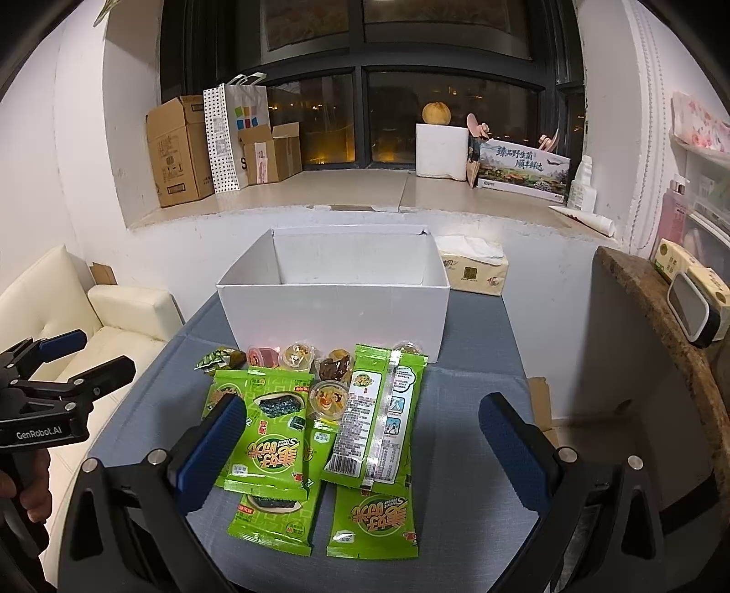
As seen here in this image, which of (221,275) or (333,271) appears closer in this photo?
(333,271)

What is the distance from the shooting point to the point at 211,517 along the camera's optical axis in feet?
0.655

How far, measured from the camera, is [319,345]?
1.187 feet

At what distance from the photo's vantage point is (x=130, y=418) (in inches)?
11.14

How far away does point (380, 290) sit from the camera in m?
0.303

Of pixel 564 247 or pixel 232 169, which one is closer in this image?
pixel 564 247

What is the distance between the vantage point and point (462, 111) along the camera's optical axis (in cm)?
77.0

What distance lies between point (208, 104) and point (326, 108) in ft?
1.482

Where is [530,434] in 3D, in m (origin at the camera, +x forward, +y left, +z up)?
(0.072, -0.055, -0.039)

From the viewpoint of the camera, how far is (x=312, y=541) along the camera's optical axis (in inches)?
7.58

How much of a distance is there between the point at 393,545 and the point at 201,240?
0.774 metres

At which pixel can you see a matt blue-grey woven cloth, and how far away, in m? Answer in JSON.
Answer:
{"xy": [465, 410], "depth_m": 0.303}

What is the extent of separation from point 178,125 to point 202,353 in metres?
0.788

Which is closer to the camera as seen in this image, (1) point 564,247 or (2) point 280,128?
(1) point 564,247

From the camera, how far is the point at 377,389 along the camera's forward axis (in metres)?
0.272

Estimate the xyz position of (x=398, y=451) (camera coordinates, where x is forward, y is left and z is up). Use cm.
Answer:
(23.6, -3.5, -12.6)

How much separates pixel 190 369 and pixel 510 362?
0.474 metres

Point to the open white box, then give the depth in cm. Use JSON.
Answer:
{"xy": [333, 314], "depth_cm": 32.9}

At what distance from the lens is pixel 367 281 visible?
1.717 feet
